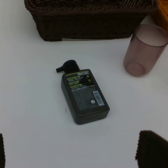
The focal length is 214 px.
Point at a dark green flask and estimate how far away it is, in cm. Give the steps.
Pixel: (84, 96)
Endpoints: (65, 98), (98, 84)
Apparent size = √((98 − 65)² + (98 − 84)²) = 36 px
Real size ≈ 6.7 cm
Depth = focal length × real size ÷ apparent size = 214 × 6.7 ÷ 36 = 39.8 cm
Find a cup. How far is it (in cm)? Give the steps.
Pixel: (145, 50)
Endpoints: (128, 73), (158, 26)
Apparent size = √((158 − 128)² + (73 − 26)²) = 56 px
Real size ≈ 11.2 cm
Depth = focal length × real size ÷ apparent size = 214 × 11.2 ÷ 56 = 42.8 cm
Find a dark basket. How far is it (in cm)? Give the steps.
Pixel: (90, 24)
Endpoints: (34, 20), (142, 20)
Apparent size = 142 − 34 = 108 px
Real size ≈ 24.6 cm
Depth = focal length × real size ÷ apparent size = 214 × 24.6 ÷ 108 = 48.7 cm
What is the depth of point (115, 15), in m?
0.474
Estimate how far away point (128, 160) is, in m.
0.365
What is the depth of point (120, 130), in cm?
39.8
